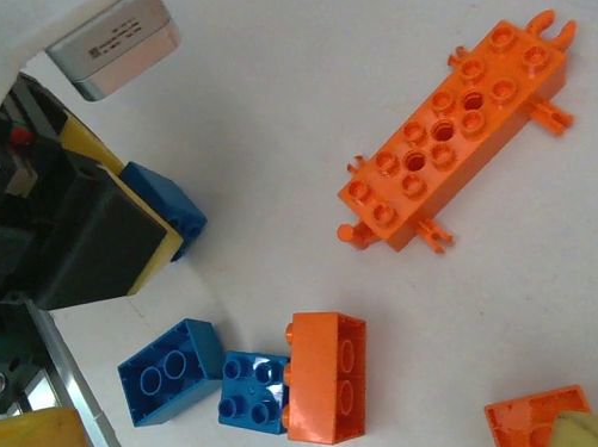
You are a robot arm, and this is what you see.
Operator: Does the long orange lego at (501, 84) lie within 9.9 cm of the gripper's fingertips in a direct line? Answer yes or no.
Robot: No.
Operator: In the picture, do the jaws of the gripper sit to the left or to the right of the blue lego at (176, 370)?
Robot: right
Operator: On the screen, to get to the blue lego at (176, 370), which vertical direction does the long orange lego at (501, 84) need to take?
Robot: down
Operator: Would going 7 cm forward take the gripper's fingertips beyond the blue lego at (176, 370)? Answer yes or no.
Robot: No.
